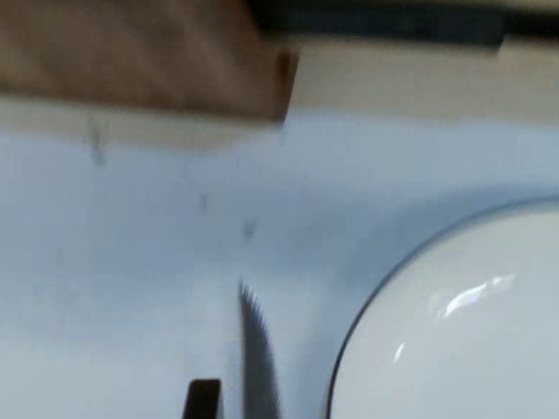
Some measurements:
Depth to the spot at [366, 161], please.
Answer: 0.412 metres
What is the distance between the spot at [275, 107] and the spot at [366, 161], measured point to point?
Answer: 0.049 metres
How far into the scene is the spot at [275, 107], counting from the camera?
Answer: 0.409 metres
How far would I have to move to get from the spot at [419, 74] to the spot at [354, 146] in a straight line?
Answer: 0.046 metres
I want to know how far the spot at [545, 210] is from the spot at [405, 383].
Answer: 0.094 metres
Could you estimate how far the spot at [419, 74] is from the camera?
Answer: 0.420 metres
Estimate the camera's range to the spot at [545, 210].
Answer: 0.375 metres
